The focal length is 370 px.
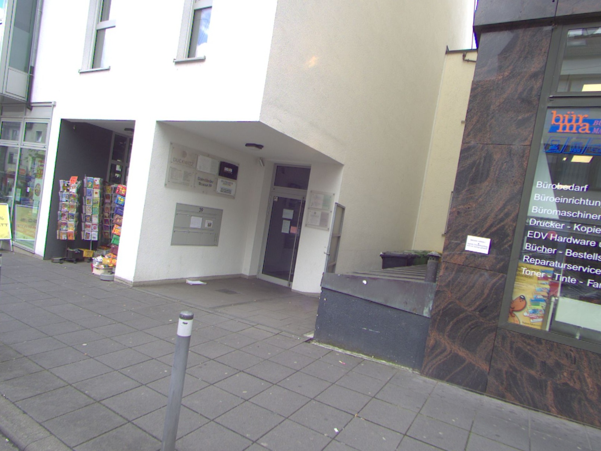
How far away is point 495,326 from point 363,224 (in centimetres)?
592

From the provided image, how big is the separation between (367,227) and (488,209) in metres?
6.06

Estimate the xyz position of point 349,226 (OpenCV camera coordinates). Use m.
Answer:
(1.15, 0.03, 8.75)

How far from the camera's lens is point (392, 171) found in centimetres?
1084

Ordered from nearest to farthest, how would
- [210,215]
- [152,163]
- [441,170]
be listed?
[152,163]
[210,215]
[441,170]

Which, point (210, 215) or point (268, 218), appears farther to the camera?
point (268, 218)

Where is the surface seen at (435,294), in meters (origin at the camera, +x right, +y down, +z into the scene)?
(1.48, 0.72, 4.05)

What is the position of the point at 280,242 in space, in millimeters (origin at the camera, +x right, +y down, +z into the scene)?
(-703, 572, 12957)

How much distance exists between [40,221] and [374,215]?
815cm

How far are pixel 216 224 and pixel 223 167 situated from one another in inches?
47.8

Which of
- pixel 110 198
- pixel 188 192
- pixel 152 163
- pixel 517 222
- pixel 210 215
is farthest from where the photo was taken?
pixel 110 198

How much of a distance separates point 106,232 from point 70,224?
101cm

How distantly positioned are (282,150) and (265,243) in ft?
8.94

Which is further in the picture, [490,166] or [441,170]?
[441,170]

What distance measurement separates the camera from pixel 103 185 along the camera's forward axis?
8.96 meters

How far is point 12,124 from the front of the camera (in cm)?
939

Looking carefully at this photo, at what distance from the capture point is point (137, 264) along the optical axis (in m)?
6.66

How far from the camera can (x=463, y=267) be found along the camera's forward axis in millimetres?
3800

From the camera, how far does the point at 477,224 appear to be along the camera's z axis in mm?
3786

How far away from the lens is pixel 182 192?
7.31 metres

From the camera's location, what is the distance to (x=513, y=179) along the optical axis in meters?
3.61

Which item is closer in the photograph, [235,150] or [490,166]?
[490,166]

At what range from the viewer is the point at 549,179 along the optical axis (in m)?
3.77
